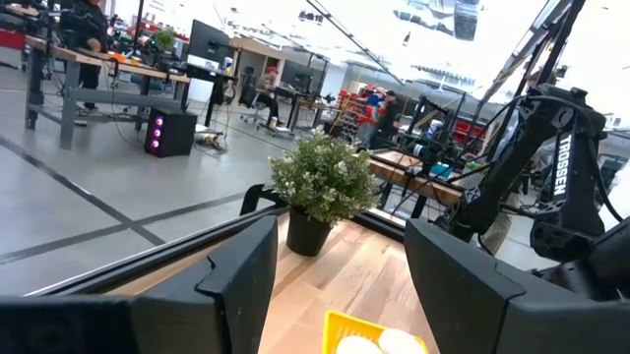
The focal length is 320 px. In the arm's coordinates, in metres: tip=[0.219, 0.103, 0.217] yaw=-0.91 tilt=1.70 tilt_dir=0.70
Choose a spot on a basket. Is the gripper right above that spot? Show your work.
Basket: at (345, 325)
Where the gripper would land: below the picture
Gap right in the picture ≈ 0.068 m
Gap up in the picture ≈ 0.195 m
Picture right, in the arm's axes = (cos(yaw), sin(yaw)) = (cos(-0.91), sin(-0.91)) = (0.614, -0.790)
Picture up, in the arm's axes = (-sin(yaw), cos(yaw)) = (0.790, 0.614)
Move = gap right × picture right + gap up × picture up = 0.068 × (0.614, -0.790) + 0.195 × (0.790, 0.614) = (0.196, 0.066) m
New position = tip + move = (0.219, 0.103) + (0.196, 0.066) = (0.415, 0.169) m
Distance to move = √(0.196² + 0.066²) = 0.207 m
Lined up (within 0.02 m)? 0.207 ≥ 0.02, so no
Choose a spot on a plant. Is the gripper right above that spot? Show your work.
Plant: at (322, 180)
Where the gripper would land: below the picture
Gap right in the picture ≈ 0.013 m
Gap up in the picture ≈ 0.386 m
Picture right, in the arm's axes = (cos(yaw), sin(yaw)) = (cos(-0.91), sin(-0.91)) = (0.614, -0.790)
Picture up, in the arm's axes = (-sin(yaw), cos(yaw)) = (0.790, 0.614)
Move = gap right × picture right + gap up × picture up = 0.013 × (0.614, -0.790) + 0.386 × (0.790, 0.614) = (0.313, 0.227) m
New position = tip + move = (0.219, 0.103) + (0.313, 0.227) = (0.532, 0.330) m
Distance to move = √(0.313² + 0.227²) = 0.387 m
Lined up (within 0.02 m)? 0.387 ≥ 0.02, so no
